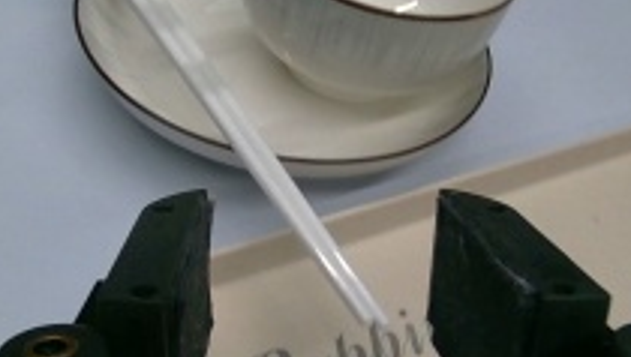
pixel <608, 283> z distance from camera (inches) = 10
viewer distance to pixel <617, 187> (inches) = 12
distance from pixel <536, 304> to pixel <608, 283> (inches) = 8
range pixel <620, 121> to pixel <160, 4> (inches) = 9
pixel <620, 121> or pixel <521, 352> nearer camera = pixel <521, 352>
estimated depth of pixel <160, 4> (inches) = 11
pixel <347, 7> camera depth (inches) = 9
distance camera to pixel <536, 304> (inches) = 3
